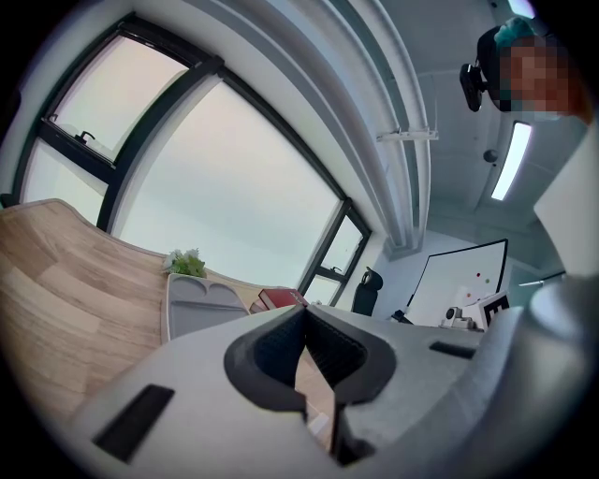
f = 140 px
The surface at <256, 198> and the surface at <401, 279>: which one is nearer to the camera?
surface at <256, 198>
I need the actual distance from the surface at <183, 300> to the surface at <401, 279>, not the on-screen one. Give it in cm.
301.4
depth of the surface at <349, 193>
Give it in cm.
139.9
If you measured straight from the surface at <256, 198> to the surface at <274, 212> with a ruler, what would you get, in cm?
18.2
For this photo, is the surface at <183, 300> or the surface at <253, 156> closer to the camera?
surface at <183, 300>
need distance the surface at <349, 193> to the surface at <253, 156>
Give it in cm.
100.2
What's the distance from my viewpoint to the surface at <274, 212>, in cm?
108.0
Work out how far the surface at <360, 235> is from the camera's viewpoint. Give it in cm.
203.1
